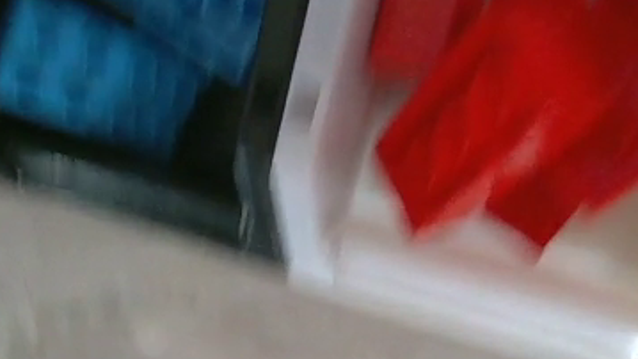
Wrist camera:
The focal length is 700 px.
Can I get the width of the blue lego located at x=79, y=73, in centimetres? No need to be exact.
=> My estimate is 4 cm.
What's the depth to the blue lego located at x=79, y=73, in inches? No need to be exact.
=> 9 in.
